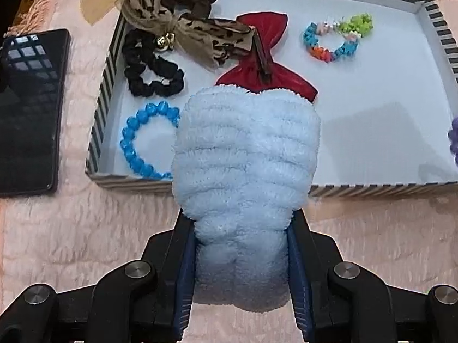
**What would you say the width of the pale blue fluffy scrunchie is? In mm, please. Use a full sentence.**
The physical width of the pale blue fluffy scrunchie comes out to 41 mm.

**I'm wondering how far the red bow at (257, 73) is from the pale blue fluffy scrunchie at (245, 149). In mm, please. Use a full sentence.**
The straight-line distance between the pale blue fluffy scrunchie at (245, 149) and the red bow at (257, 73) is 176 mm.

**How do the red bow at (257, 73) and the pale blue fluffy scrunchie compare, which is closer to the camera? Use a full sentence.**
Of the red bow at (257, 73) and the pale blue fluffy scrunchie, the camera is closer to the pale blue fluffy scrunchie.

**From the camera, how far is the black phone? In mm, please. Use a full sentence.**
The z-distance from the camera to the black phone is 232 mm.

